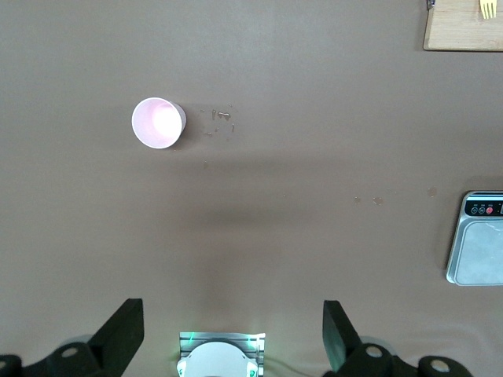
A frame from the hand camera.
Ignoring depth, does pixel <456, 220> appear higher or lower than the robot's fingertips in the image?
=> Higher.
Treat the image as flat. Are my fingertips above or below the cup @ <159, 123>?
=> Below.
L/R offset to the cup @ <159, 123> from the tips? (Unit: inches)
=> 6.1 inches to the left.
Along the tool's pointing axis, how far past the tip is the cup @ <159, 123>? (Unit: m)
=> 0.379 meters.
